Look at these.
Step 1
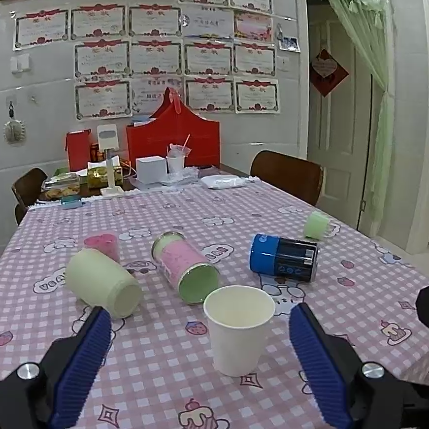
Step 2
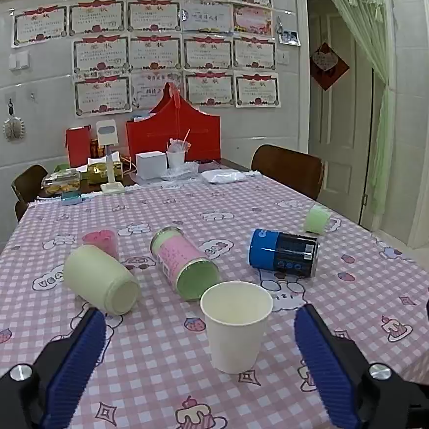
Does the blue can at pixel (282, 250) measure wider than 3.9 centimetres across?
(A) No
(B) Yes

B

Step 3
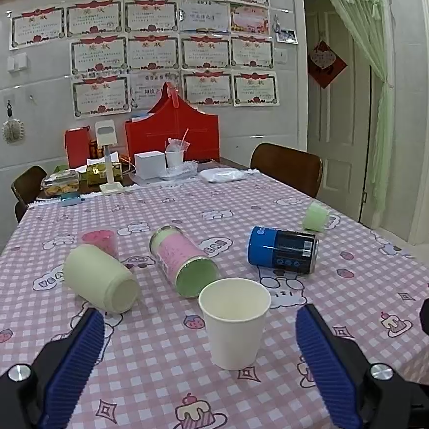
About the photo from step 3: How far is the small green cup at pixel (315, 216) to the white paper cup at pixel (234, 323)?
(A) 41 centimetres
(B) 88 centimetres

A

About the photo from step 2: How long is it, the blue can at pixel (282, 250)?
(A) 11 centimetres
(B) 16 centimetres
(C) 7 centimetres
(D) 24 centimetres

A

